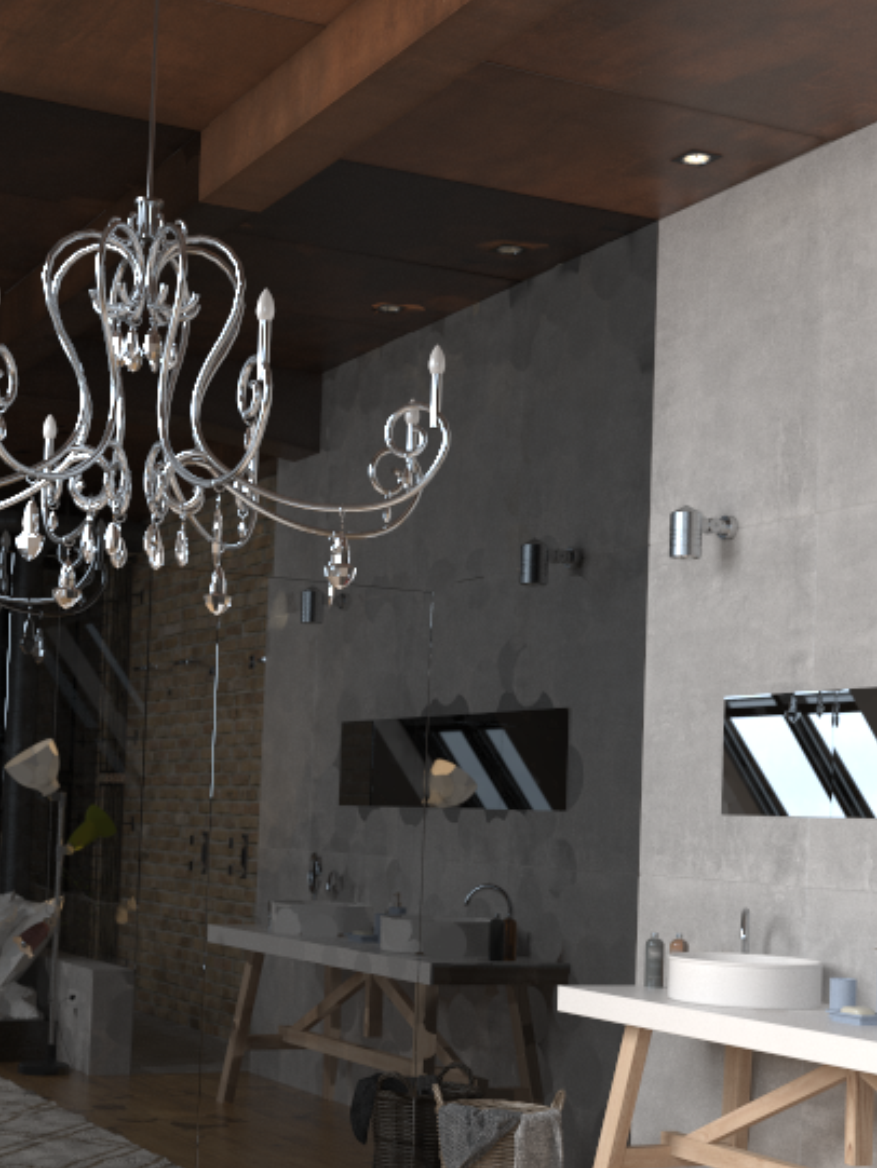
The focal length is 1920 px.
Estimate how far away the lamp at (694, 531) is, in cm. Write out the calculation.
Edge pixels: (669, 532), (737, 532)
Physical size: about 21.7 cm
Apparent size = 737 - 669 = 68 px
Depth = focal length * physical size / apparent size = 1920 * 21.7 / 68 = 612.7 cm
